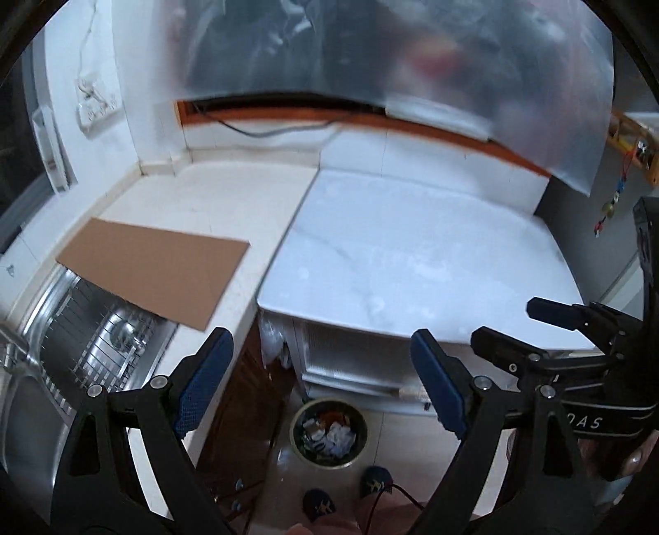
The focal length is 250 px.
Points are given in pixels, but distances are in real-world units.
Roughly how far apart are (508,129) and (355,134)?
34.4cm

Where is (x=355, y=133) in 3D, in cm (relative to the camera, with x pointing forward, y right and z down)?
(51.7, 7.1, -28.4)

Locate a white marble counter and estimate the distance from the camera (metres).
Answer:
(412, 255), 0.406 metres

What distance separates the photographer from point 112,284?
0.335 meters

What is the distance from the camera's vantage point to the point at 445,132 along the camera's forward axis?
1.494ft

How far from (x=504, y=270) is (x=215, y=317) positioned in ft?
1.605

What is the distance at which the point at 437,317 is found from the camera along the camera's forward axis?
1.073 feet

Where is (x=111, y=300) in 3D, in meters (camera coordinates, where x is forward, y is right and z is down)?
(0.321, -0.365, 0.069)

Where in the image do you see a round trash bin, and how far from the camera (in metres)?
[328,433], 0.732 metres

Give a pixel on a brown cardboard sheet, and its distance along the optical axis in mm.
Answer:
[153, 272], 359 mm

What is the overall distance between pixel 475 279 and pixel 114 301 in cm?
61.5

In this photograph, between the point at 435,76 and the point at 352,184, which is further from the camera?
the point at 352,184

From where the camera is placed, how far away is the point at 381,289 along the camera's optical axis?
0.361m

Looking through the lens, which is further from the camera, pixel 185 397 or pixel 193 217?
pixel 193 217

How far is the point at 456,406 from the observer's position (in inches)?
2.52

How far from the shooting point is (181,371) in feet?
0.254

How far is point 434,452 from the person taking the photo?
0.739 m

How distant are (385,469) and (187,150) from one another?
1.272 m

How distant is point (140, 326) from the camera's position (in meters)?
0.294

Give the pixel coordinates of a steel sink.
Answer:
(95, 338)

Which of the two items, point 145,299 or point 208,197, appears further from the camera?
point 208,197
